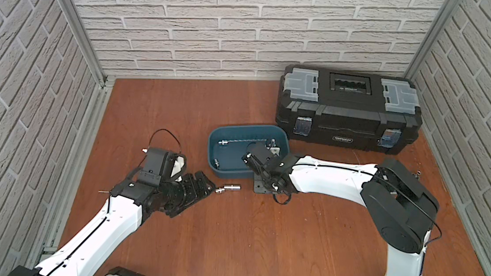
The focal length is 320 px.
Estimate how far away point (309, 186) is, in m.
0.639
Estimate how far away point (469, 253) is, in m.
0.840
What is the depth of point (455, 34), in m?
1.000
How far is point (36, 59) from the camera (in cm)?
87.4
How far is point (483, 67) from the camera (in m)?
0.883
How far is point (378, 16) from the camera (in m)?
1.059
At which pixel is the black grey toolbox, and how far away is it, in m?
(384, 106), 0.918 m
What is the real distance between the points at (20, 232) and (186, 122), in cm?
54.8
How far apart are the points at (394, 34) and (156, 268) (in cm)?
105.1
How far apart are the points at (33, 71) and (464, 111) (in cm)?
122.9
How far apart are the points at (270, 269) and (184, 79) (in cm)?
73.4
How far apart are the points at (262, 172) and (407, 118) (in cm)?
46.5
